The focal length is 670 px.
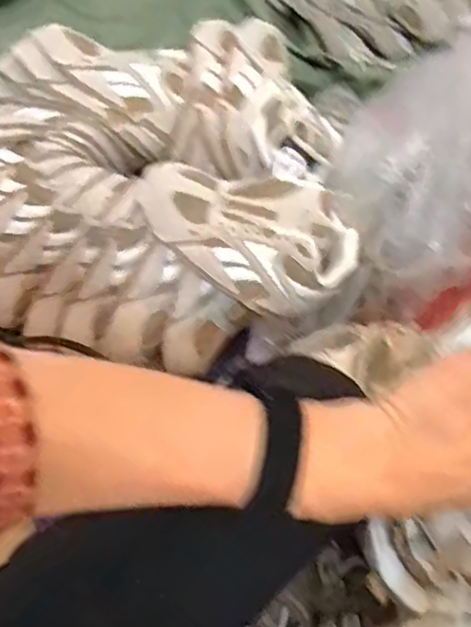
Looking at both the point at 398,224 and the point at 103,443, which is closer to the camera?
the point at 103,443

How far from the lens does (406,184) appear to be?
0.795 meters

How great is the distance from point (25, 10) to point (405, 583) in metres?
0.959

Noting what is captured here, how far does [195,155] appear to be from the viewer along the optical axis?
2.677ft

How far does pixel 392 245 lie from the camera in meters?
0.794

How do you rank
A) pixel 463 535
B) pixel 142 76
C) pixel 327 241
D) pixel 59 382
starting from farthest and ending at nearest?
pixel 142 76 → pixel 327 241 → pixel 463 535 → pixel 59 382

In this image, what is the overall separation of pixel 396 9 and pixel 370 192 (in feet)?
1.027

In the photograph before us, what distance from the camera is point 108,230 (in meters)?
0.749

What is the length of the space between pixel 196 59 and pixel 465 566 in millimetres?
651

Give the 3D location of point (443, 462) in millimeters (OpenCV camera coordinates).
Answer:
(95, 69, 300)

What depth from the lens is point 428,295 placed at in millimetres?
805

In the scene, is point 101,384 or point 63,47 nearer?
point 101,384

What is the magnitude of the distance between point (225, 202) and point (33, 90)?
11.26 inches

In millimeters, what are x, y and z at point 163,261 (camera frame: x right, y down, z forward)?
(-79, -56, 741)

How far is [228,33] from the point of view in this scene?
85.6cm

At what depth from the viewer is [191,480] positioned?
0.271 m

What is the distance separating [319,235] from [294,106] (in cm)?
15.3

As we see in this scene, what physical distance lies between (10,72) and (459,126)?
1.819ft

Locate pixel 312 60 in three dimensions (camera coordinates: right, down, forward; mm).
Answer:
(104, -337, 918)

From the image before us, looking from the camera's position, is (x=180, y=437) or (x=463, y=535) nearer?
(x=180, y=437)

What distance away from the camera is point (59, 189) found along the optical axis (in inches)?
29.39

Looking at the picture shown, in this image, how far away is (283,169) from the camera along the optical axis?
731 mm

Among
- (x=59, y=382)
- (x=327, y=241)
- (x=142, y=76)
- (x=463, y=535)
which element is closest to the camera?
(x=59, y=382)
